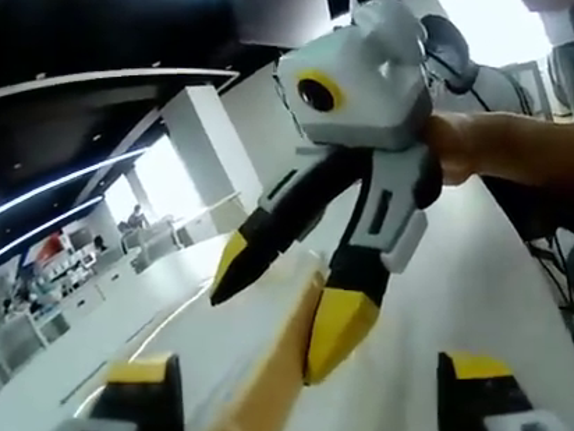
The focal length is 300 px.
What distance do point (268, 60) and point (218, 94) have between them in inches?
44.06

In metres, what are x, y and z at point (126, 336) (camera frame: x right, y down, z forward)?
(-0.304, 0.222, 0.455)

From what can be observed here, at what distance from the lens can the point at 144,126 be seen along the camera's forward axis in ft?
15.721

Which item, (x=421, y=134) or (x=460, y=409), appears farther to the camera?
(x=421, y=134)

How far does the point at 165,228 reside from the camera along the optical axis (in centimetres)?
278.6

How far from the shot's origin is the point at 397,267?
13.3cm

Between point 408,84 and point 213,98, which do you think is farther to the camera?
point 213,98

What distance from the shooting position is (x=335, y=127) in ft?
0.528

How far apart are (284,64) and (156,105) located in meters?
5.202

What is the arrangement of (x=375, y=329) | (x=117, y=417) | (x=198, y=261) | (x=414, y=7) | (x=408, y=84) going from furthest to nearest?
(x=414, y=7)
(x=198, y=261)
(x=375, y=329)
(x=408, y=84)
(x=117, y=417)

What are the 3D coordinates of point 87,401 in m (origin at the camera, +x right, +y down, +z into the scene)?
(-0.282, 0.250, 0.273)

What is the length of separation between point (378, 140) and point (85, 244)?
575.8cm

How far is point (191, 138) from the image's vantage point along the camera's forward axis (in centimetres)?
437.8

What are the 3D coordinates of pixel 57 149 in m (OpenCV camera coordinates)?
(-3.588, -1.033, 3.463)

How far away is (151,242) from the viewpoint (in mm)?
2588

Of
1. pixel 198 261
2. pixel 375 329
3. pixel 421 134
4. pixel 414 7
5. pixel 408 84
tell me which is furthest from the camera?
pixel 414 7

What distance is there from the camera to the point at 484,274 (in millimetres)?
200

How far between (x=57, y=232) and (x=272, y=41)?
22.886ft

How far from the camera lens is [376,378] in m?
0.165

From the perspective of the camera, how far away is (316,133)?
0.178 meters

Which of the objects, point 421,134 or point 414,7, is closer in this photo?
point 421,134

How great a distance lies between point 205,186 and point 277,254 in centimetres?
459.4

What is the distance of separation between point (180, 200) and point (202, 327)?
17.512 feet
